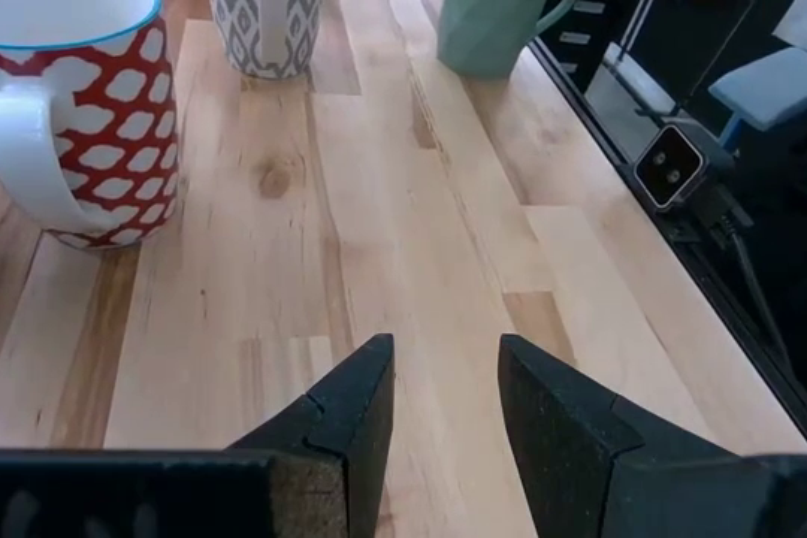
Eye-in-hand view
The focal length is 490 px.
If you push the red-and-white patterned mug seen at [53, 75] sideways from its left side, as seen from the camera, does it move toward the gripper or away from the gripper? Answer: toward the gripper
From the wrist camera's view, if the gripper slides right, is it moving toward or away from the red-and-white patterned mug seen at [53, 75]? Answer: away from
